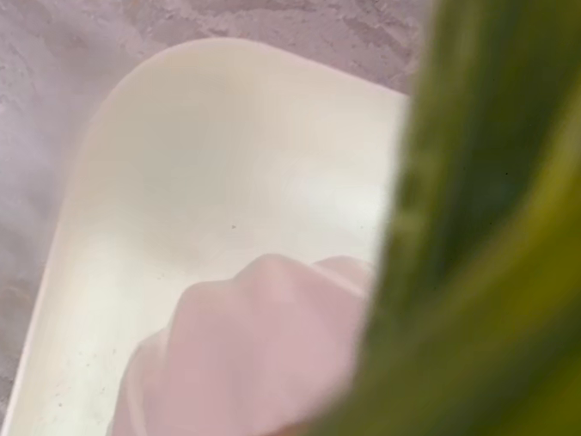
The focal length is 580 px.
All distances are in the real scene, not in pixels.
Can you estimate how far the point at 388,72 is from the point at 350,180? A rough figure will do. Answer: 6 centimeters
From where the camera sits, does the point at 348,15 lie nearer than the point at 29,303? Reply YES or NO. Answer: NO
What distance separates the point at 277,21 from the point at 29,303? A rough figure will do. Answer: 17 centimeters
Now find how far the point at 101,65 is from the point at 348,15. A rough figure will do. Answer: 12 centimeters
